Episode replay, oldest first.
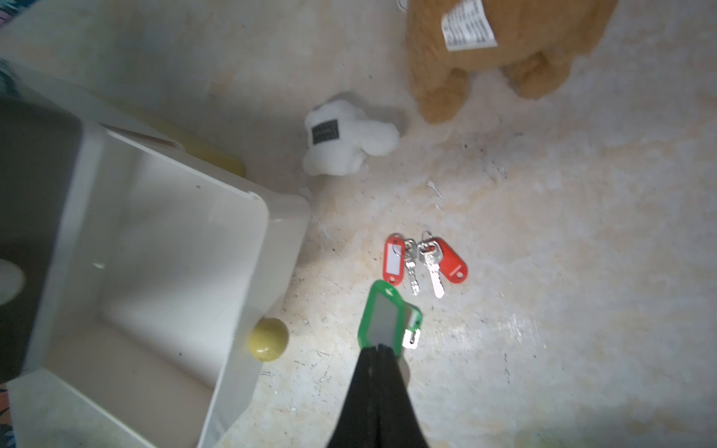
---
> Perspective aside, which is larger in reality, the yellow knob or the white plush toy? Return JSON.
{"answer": "white plush toy"}
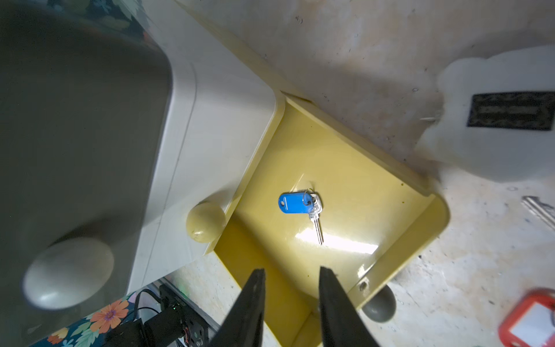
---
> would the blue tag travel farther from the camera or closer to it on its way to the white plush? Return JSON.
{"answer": "closer"}
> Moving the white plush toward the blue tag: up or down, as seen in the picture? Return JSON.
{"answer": "down"}
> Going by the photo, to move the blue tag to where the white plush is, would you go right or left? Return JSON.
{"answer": "right"}
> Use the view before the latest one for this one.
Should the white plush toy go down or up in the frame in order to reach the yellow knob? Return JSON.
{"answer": "down"}
